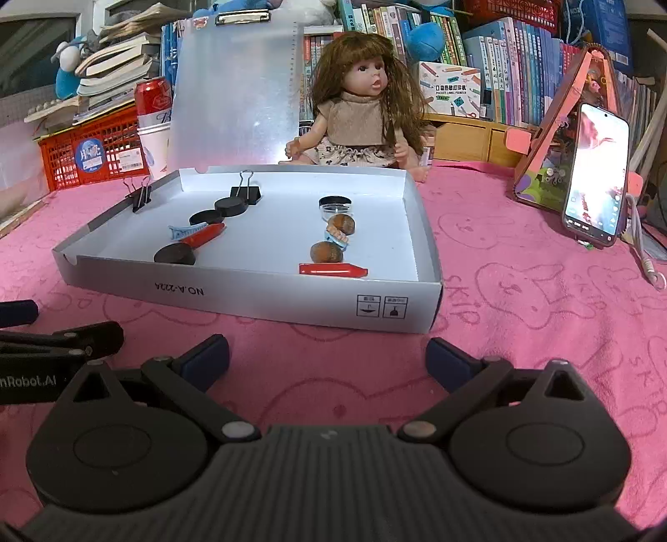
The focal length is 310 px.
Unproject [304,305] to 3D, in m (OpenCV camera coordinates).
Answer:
(-0.014, 0.021, 0.166)

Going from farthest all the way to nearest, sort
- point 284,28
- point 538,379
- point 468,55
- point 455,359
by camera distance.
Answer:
point 468,55
point 284,28
point 455,359
point 538,379

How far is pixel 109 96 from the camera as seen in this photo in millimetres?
423

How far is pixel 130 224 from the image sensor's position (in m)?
0.284

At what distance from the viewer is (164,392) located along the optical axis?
66 mm

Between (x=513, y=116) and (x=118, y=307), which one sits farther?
(x=513, y=116)

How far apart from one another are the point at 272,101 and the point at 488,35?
44.4 cm

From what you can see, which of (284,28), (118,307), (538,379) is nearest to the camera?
(538,379)

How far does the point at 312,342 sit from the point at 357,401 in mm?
44

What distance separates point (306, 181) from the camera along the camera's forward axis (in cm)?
35.3

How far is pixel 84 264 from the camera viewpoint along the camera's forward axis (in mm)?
180

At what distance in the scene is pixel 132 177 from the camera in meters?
0.502

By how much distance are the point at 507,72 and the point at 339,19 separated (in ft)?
1.072

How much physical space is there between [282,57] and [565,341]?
53.7 cm

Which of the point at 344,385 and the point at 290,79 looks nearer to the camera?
the point at 344,385

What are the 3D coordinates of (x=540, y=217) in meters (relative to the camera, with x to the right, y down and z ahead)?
(0.264, -0.061, 0.324)

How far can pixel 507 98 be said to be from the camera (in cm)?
44.8

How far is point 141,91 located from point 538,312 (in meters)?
0.586

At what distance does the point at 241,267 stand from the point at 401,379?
14.0cm

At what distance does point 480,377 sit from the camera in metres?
0.076

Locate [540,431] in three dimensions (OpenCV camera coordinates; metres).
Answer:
(0.043, 0.034, 0.047)

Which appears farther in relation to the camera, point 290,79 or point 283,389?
point 290,79

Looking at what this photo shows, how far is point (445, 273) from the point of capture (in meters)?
0.222
